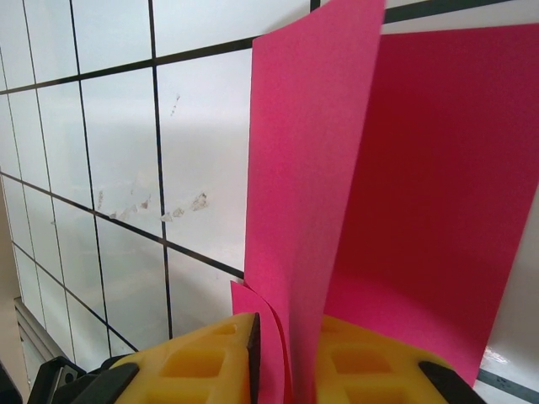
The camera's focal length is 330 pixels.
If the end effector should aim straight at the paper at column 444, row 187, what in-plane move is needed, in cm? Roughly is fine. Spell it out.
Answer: five centimetres to the right, four centimetres up
